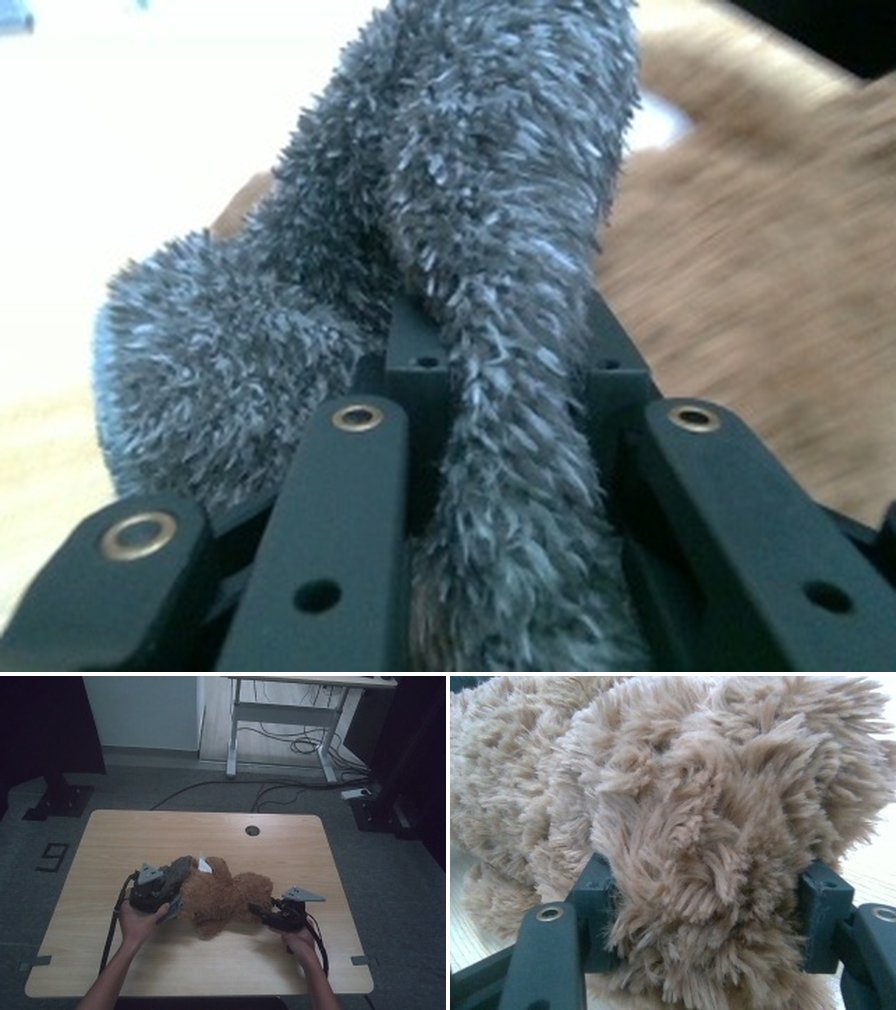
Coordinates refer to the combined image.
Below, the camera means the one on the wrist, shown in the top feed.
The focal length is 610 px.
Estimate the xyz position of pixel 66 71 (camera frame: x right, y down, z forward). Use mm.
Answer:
(-206, -143, 328)

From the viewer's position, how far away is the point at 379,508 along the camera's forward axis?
0.201 feet

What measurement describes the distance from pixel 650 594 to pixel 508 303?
4.1 centimetres

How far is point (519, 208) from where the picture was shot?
0.092 m

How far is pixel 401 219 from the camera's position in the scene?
0.326 ft

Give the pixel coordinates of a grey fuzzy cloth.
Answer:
(473, 281)

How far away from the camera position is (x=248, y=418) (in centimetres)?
10.9

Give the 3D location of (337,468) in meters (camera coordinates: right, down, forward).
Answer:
(-0.012, 0.015, 0.067)

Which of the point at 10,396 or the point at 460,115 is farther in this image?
the point at 10,396

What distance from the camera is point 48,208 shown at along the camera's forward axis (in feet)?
0.855

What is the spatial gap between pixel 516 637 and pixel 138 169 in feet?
0.942

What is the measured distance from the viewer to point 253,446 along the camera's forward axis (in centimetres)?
10.6

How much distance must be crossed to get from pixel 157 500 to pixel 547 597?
44 mm

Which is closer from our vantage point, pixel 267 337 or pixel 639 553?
pixel 639 553

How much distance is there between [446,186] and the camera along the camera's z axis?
0.313 feet

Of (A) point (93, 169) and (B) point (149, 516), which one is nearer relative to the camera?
(B) point (149, 516)

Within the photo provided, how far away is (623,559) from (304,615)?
0.043 meters

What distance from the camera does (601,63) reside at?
0.099 m
